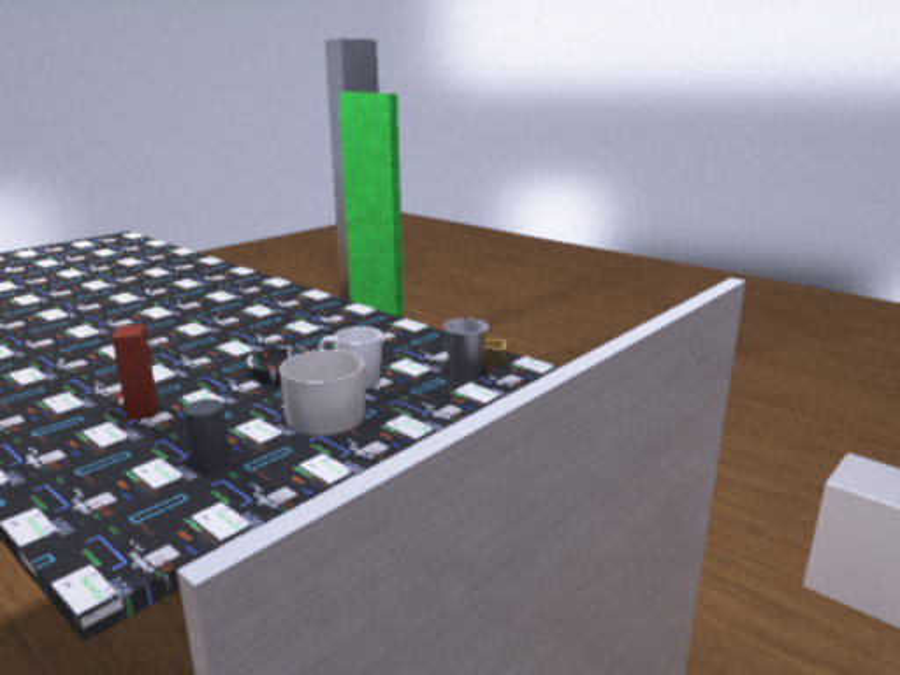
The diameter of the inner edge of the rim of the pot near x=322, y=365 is 116 mm.
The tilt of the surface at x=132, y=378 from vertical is 0°.
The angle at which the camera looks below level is 21°.
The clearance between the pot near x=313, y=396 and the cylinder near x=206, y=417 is 103 mm.
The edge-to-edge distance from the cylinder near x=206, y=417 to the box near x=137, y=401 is 158 mm.
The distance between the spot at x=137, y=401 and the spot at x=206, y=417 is 220 mm.
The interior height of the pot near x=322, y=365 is 80 mm.
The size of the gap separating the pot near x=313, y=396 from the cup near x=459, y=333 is 163 mm.
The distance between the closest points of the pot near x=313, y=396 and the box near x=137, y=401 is 194 mm.
